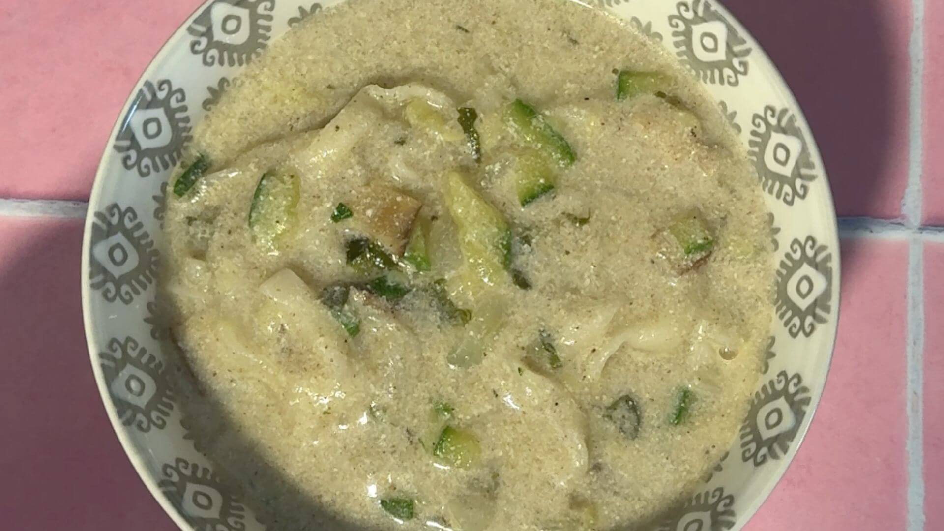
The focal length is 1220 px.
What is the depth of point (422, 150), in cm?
28.8
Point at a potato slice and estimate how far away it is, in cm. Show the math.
Position in the image: (384, 215)
Edges: (357, 191), (408, 235)
Apparent size = √((408 - 357)² + (235 - 191)²) = 67 px
Real size ≈ 1.6 cm
Distance = focal length × real size / apparent size = 1220 × 1.6 / 67 = 29.1 cm
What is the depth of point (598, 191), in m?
0.288
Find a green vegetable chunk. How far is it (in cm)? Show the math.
Position in the image: (479, 229)
Edges: (452, 172), (501, 277)
Apparent size = √((501 - 452)² + (277 - 172)²) = 116 px
Real size ≈ 2.7 cm
Distance = focal length × real size / apparent size = 1220 × 2.7 / 116 = 28.4 cm
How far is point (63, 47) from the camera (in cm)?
31.8
